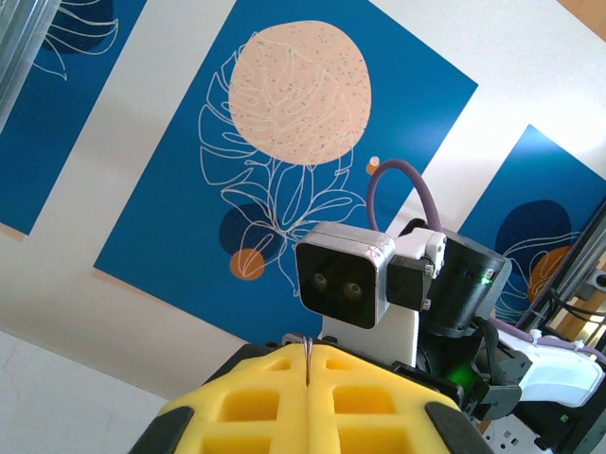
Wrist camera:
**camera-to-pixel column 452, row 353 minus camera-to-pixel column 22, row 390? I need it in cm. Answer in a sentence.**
Depth difference is -24.0 centimeters.

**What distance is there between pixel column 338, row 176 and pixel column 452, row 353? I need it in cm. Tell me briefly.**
42.8 centimeters

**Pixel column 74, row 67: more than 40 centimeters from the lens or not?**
Yes.

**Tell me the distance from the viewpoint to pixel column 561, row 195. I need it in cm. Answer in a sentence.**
It's 71.2 centimeters away.

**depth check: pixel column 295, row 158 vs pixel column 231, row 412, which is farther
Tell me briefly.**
Pixel column 295, row 158, I'd say.

